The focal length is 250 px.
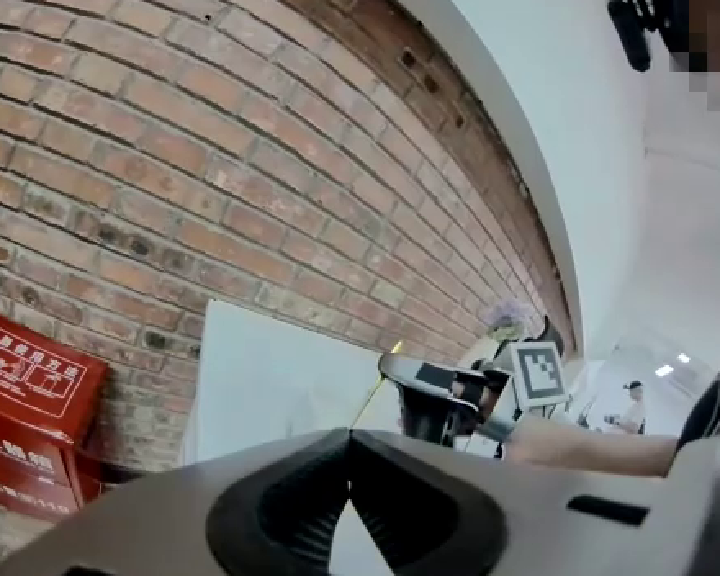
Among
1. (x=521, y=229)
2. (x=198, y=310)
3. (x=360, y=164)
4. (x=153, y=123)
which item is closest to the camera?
(x=153, y=123)

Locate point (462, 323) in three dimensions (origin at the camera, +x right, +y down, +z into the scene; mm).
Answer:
(379, 127, 872)

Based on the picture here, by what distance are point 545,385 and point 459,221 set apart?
55.0 cm

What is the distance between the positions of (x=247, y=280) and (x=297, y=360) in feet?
0.611

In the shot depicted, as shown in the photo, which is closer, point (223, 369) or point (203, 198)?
point (223, 369)

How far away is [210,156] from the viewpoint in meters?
0.351

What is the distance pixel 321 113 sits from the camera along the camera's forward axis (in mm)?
407

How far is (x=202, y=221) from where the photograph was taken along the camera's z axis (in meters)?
0.383

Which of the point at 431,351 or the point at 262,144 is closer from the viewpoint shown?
the point at 262,144

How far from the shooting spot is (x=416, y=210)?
1.920 feet

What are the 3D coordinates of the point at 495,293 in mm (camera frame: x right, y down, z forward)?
(528, 17, 905)

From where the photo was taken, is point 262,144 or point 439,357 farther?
point 439,357

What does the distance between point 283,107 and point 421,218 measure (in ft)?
1.283

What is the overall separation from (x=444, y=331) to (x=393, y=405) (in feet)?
1.416

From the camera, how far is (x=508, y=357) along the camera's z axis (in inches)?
8.79

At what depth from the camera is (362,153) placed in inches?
18.59

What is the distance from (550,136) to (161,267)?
0.943 m

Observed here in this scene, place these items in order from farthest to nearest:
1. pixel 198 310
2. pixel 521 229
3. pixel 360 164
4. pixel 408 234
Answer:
pixel 521 229 → pixel 408 234 → pixel 360 164 → pixel 198 310

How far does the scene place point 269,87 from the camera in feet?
1.147

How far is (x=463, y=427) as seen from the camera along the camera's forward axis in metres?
0.238

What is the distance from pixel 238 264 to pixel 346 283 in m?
0.242

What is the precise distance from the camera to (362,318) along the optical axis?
2.087ft

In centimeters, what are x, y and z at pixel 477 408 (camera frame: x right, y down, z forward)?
(11.8, 11.8, 21.8)
